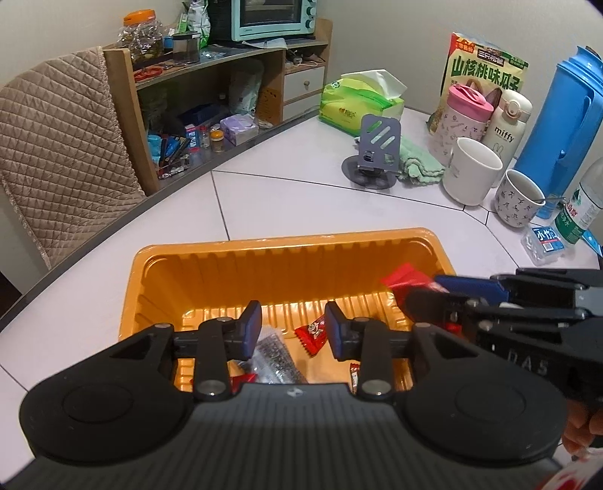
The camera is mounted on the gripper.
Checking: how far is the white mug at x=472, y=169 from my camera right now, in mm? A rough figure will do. 337
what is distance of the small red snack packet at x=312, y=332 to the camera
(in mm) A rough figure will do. 241
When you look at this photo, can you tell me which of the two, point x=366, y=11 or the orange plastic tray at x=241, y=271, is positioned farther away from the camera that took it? point x=366, y=11
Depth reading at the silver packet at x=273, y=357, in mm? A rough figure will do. 207
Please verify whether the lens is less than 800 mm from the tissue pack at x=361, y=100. yes
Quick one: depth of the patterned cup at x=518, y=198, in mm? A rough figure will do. 324
